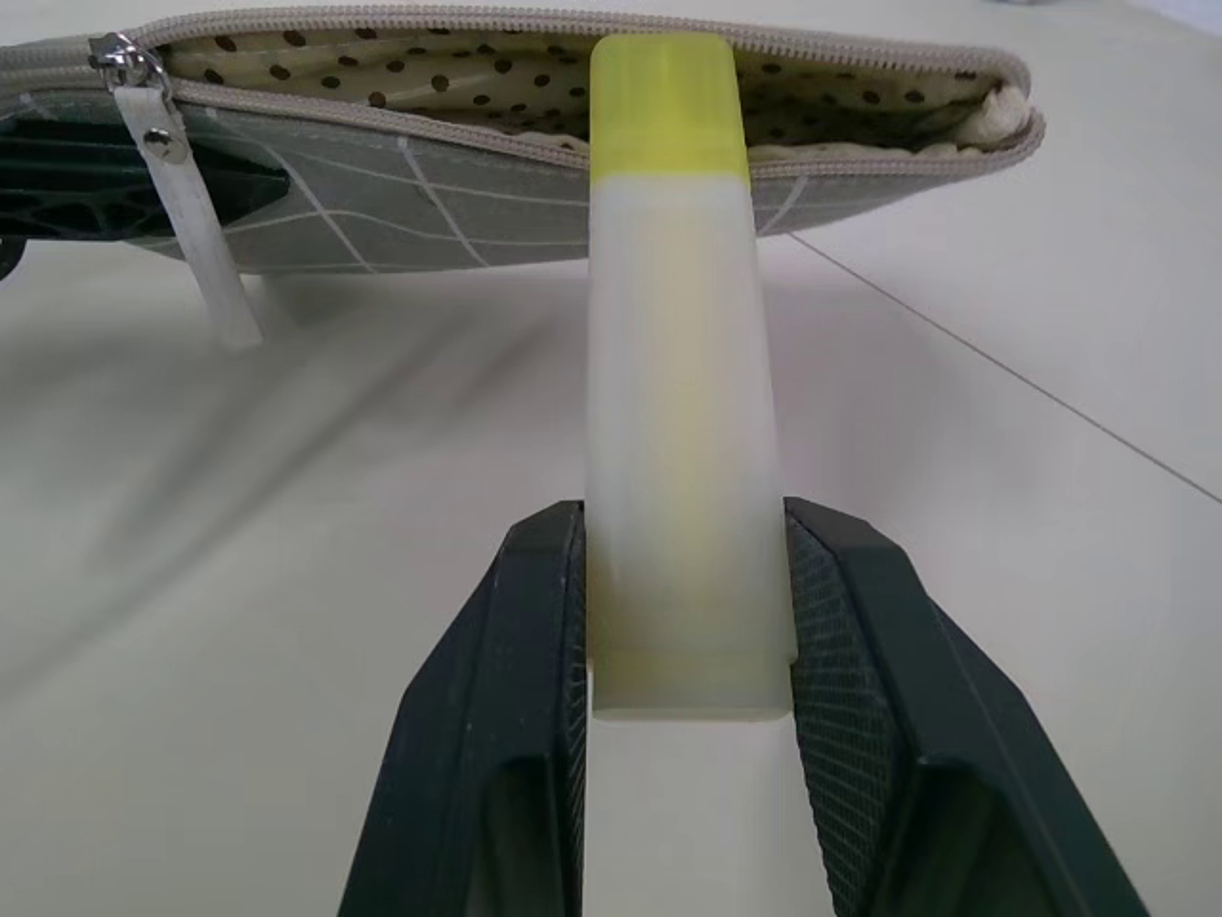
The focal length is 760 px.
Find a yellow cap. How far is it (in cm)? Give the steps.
Location: (665, 107)
Opposite edges: (591, 111), (740, 107)
Size in pixels = sqrt((740 - 591)**2 + (111 - 107)**2) = 149 px
Actual size ~ 2.3 cm
Depth = focal length * actual size / size in pixels = 760 * 2.3 / 149 = 11.7 cm
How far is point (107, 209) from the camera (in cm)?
16.0
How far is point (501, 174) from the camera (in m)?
0.141
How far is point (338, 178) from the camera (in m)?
0.151
